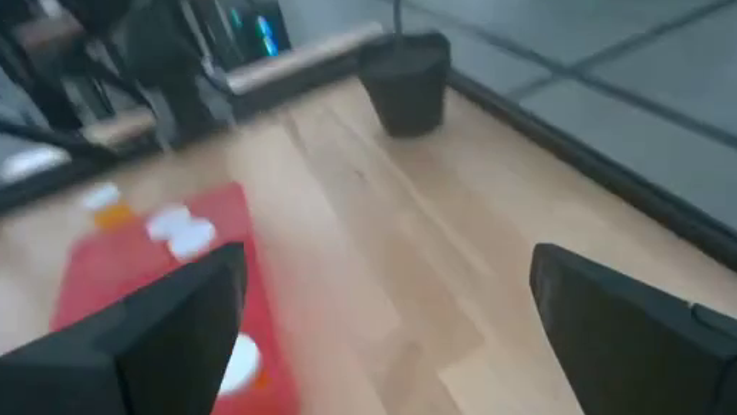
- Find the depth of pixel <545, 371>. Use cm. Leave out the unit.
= 34.5
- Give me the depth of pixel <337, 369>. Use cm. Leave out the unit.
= 37.7
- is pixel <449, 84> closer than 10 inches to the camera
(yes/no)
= no
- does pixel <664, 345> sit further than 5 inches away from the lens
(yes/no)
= no
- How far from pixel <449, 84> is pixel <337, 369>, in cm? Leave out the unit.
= 44.7
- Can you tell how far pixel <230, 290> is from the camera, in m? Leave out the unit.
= 0.094
